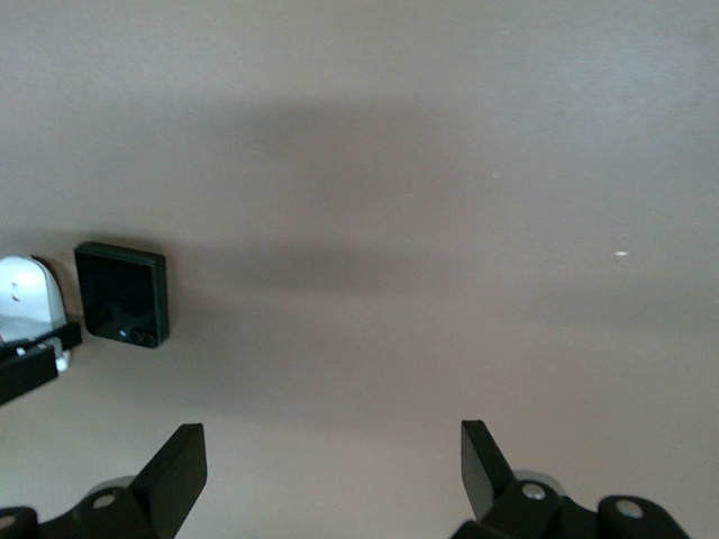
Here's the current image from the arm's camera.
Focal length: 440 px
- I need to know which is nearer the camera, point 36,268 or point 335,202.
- Point 335,202.
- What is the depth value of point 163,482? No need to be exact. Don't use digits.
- Twelve centimetres.
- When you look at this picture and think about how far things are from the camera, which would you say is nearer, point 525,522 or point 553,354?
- Point 525,522.
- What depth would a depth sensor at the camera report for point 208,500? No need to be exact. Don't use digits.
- Forty-five centimetres.
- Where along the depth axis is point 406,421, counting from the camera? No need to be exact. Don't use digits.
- Thirty-six centimetres.
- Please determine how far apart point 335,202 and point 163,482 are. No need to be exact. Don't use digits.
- Twenty-two centimetres.
